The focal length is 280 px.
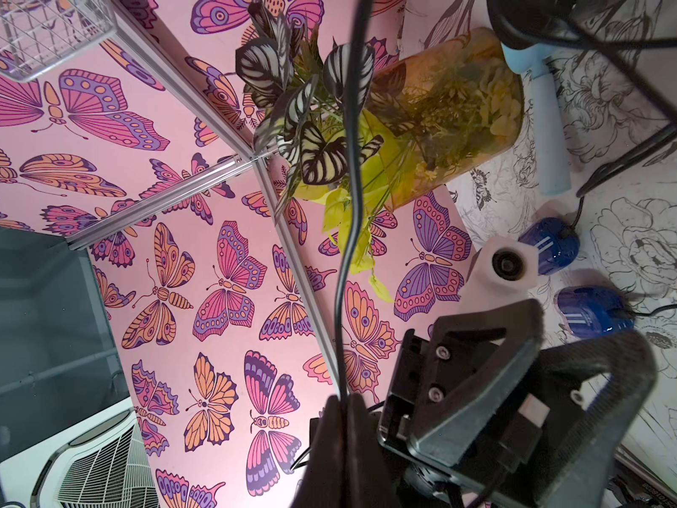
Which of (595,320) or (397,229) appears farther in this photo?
(397,229)

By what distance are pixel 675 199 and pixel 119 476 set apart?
2.617 m

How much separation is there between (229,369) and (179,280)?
10.37 inches

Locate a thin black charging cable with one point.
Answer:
(356,182)

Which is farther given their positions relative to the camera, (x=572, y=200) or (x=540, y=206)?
(x=540, y=206)

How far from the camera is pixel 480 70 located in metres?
0.301

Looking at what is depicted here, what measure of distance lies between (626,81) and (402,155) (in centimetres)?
17.8

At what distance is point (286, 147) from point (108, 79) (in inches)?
15.69

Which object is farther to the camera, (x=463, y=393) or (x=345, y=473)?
(x=463, y=393)

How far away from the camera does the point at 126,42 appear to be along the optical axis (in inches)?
14.35

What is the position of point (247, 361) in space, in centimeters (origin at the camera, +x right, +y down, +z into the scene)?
(-23.6, 26.0, 75.0)

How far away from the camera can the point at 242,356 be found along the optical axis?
2.467ft

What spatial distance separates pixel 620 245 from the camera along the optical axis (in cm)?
25.8

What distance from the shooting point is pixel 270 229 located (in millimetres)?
758

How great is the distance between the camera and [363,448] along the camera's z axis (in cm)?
7.1

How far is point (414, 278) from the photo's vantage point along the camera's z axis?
702mm

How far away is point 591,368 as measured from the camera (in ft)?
0.356

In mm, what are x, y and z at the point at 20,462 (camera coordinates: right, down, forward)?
(-1543, 946, 1432)
